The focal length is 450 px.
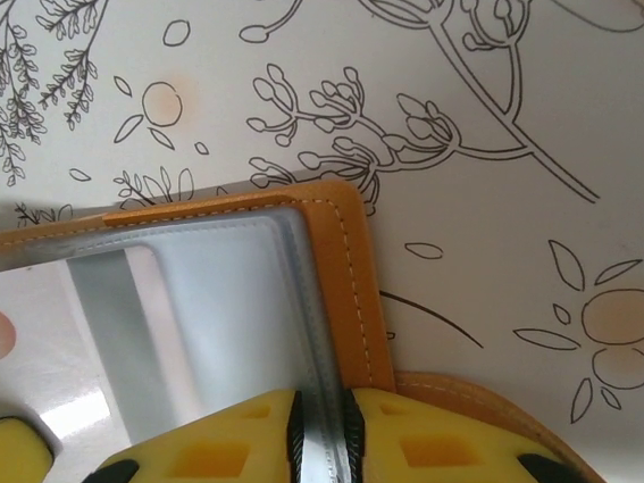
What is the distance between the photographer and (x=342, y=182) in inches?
3.22

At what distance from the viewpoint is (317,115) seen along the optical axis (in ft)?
0.264

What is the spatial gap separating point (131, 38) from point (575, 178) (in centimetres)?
8.5

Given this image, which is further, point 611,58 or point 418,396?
point 418,396

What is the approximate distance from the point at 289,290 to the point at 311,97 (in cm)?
3.6

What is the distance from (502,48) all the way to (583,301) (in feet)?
0.149

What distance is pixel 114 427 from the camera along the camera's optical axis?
111 millimetres

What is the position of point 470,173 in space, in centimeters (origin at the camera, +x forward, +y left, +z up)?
(7.6, -2.6, 1.2)

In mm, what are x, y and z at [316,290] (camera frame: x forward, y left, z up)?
(85, 1, -9)

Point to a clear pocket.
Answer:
[237,296]

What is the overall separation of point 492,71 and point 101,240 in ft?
0.273

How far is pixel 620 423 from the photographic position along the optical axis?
0.082 meters

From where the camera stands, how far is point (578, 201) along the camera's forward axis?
0.073m

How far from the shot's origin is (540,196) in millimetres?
74

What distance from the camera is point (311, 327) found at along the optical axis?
87 mm

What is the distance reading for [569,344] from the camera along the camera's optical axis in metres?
0.081
